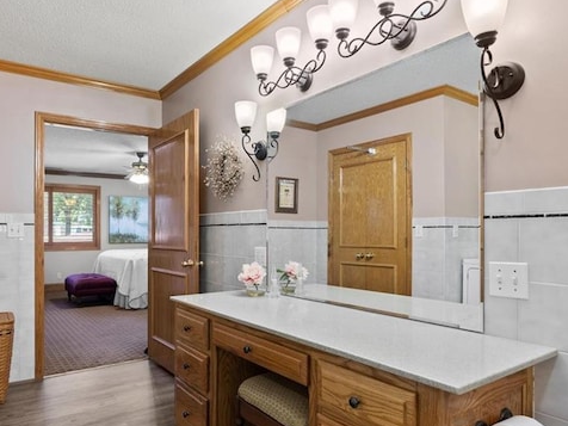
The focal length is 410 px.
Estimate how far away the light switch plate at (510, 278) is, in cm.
137.4
